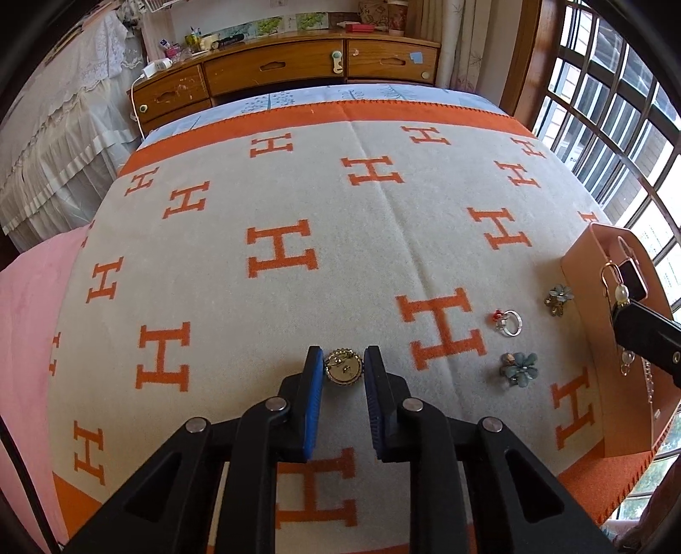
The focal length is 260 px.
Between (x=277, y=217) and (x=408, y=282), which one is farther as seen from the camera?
(x=277, y=217)

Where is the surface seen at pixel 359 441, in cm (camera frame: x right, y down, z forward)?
(1.0, 7.5, 11.3)

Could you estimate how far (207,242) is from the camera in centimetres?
17.7

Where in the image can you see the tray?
[596, 333]

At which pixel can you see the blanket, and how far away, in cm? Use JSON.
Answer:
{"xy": [298, 256], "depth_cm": 16.8}

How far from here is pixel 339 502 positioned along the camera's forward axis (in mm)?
97

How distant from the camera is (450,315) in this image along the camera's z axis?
0.145m

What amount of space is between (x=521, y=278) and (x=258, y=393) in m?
0.188

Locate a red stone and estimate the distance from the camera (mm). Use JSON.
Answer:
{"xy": [507, 323], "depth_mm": 140}

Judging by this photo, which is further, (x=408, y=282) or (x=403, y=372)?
(x=408, y=282)

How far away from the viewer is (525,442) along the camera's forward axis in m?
0.103

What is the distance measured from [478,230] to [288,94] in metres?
0.374

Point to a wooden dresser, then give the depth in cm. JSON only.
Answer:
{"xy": [277, 73], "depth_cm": 65.7}

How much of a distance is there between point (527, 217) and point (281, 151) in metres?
0.248

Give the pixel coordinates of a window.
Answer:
[617,141]

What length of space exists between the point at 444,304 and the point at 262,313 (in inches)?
4.26

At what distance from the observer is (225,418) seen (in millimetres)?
118

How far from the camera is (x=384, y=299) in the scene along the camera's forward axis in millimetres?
151

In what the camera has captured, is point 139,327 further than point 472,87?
No

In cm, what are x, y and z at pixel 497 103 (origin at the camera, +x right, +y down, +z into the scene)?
(54.5, -63.6, 60.3)

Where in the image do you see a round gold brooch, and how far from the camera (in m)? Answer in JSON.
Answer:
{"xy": [343, 369], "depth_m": 0.125}

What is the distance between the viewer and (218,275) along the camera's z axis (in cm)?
16.2

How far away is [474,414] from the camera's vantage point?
0.115 m
